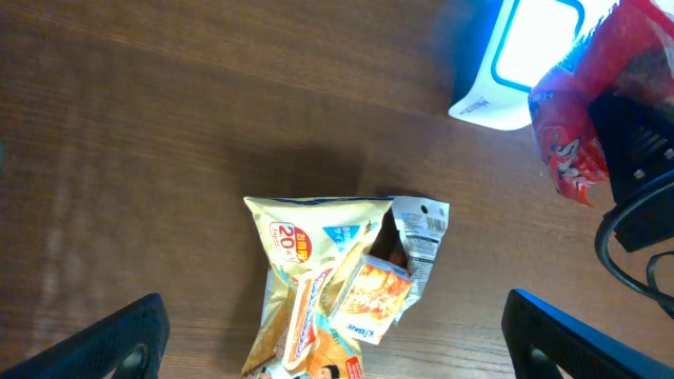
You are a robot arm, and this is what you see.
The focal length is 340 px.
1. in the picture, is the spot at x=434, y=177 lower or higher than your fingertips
Higher
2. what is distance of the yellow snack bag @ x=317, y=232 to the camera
Around 11.2 inches
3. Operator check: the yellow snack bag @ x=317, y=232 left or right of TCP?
Left
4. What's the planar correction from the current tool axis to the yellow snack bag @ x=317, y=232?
Left 0.7 inches / down 3.3 inches
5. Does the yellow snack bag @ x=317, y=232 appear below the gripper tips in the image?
No
